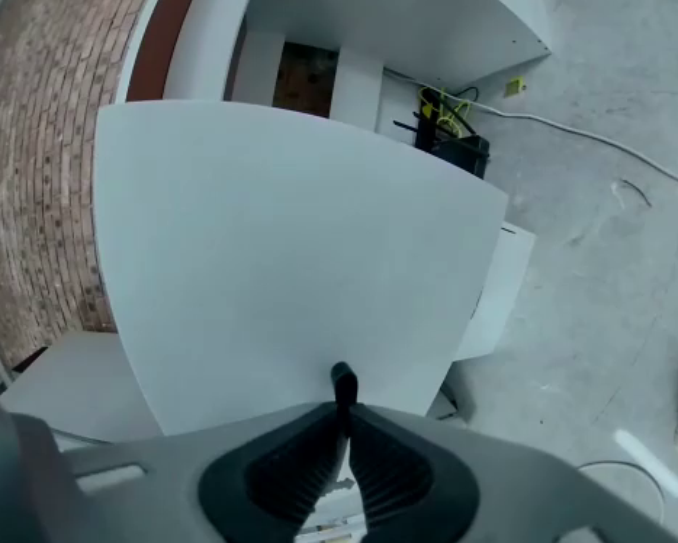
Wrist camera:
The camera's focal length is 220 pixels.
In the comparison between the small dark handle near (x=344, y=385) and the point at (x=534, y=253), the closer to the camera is the small dark handle near (x=344, y=385).
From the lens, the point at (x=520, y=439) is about 37cm away.
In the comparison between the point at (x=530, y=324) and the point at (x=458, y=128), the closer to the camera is the point at (x=530, y=324).
